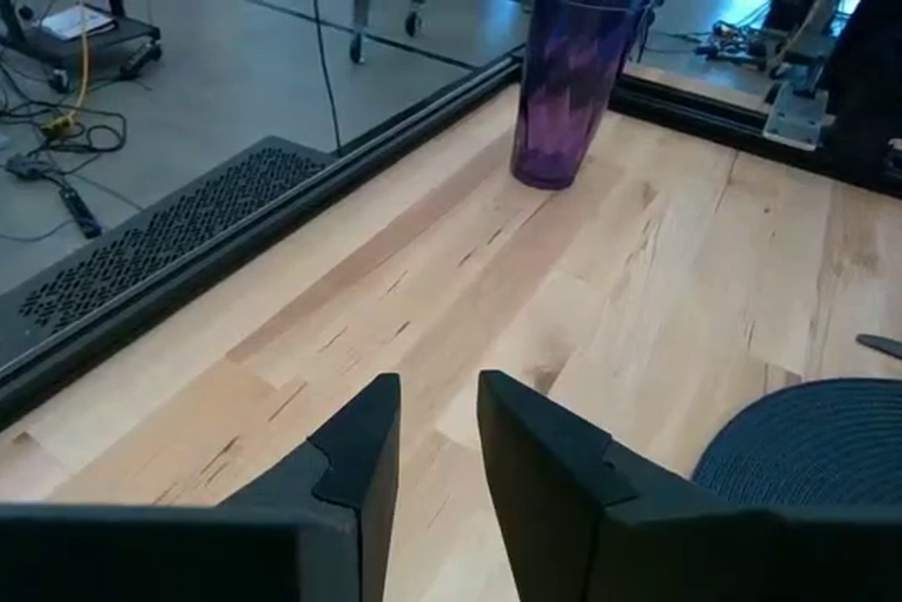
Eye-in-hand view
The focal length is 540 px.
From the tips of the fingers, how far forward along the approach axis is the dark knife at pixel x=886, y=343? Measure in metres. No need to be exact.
Around 0.25 metres forward.
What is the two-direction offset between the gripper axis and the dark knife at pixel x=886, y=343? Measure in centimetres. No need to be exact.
Move the gripper 34 centimetres right and 10 centimetres down.
